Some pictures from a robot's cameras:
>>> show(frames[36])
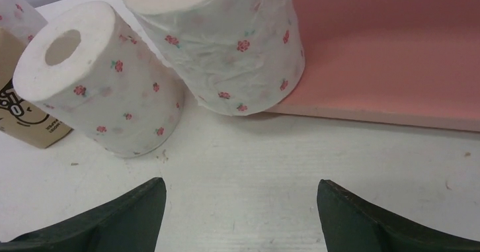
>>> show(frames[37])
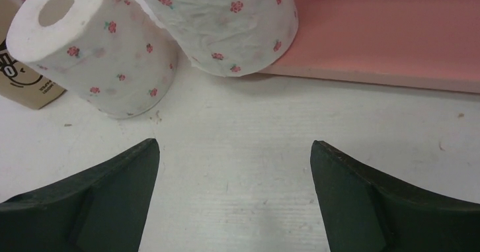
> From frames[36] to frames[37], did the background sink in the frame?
no
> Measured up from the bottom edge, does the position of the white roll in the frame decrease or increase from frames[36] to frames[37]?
increase
